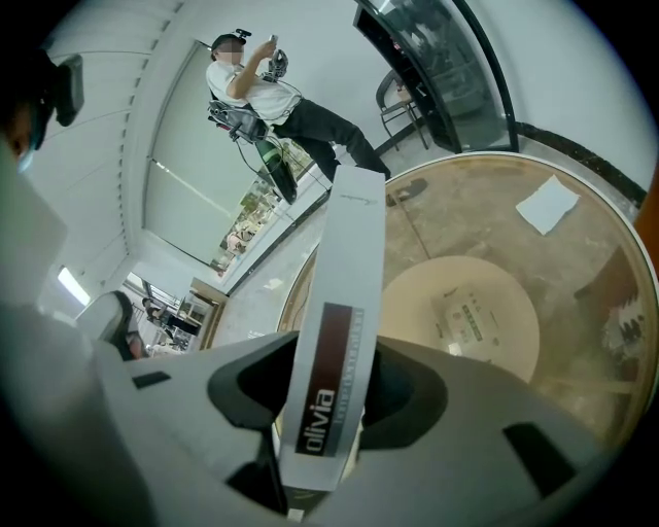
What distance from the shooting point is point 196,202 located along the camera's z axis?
1.887 metres

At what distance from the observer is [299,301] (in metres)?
0.372

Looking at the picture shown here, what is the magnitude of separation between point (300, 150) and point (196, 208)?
183.8 cm

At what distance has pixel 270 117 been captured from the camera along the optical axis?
0.608m

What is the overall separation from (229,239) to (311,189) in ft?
5.303

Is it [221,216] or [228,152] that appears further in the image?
[221,216]

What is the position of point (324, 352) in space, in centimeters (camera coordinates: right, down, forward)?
(-0.2, 4.3, 6.3)

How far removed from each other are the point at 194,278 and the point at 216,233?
5.252ft

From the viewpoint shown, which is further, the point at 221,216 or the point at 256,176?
the point at 221,216

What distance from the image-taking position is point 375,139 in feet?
4.382

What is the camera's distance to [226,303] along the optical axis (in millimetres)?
3304

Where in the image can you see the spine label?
(317, 407)

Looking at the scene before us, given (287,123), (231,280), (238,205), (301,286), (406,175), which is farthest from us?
(231,280)

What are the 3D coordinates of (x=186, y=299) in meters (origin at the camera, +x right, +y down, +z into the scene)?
(-3.738, 1.111, 3.193)

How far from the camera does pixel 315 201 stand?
6.065 feet

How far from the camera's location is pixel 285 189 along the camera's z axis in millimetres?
834

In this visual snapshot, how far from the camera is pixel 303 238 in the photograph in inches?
69.91

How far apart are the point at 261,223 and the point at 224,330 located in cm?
207.3
